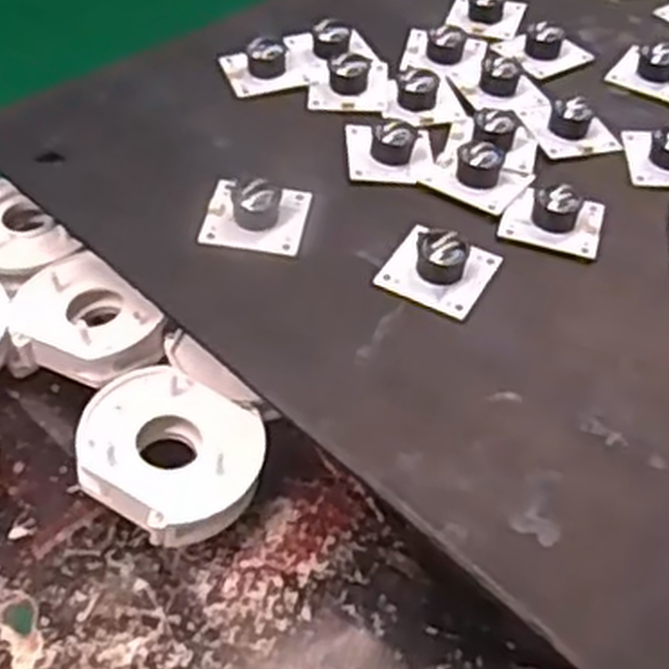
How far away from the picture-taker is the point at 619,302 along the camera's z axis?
43.6cm

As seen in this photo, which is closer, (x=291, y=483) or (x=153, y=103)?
(x=291, y=483)

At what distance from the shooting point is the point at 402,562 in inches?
15.89

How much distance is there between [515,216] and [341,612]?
19.5cm

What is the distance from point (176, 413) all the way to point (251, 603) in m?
0.080

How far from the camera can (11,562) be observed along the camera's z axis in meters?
0.400

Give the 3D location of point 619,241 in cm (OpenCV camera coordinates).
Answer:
(13.0, -4.3, 46.3)

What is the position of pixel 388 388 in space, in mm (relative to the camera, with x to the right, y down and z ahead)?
(21, 20, 395)

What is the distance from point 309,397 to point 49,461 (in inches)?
4.78

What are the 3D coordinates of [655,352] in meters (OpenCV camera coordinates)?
(0.132, 0.007, 0.420)

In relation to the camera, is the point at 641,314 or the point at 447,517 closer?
the point at 447,517

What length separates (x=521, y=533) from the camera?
0.355 meters

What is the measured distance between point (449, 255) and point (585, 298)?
62 mm

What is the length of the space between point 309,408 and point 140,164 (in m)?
0.170

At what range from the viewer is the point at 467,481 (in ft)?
1.205

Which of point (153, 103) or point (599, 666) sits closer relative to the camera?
point (599, 666)

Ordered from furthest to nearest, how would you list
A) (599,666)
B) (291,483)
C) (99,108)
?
(99,108) > (291,483) > (599,666)

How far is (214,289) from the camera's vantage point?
430 mm

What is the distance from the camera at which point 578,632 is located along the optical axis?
1.093 feet

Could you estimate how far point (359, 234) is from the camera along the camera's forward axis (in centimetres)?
45.6

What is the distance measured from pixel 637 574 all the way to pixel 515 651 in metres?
0.059

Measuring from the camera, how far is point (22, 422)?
0.446 meters

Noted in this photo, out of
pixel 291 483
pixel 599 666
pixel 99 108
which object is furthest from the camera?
pixel 99 108
